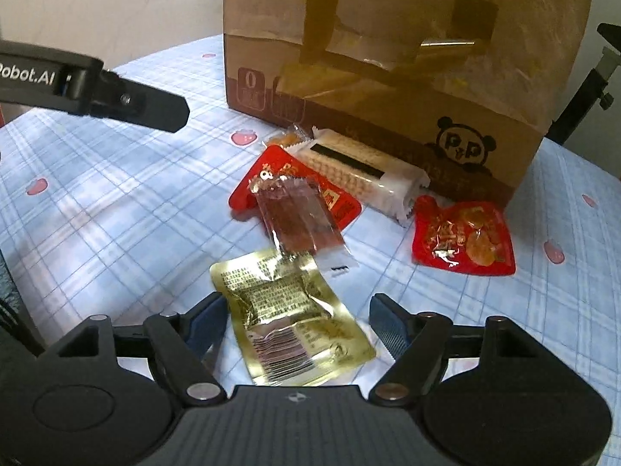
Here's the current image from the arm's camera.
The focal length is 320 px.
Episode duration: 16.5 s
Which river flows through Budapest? The Danube
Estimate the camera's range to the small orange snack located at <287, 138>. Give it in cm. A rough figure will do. Roughly 26 centimetres
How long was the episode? 16.5 s
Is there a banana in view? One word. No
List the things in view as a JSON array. ["cardboard box", "gold foil packet", "red packet", "red packet", "clear packet with brown contents", "white wrapped snack pack", "checked tablecloth", "black gripper"]
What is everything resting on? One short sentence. The packets and the box are on a blue checked tablecloth.
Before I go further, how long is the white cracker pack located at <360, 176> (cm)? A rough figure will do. Roughly 9 centimetres
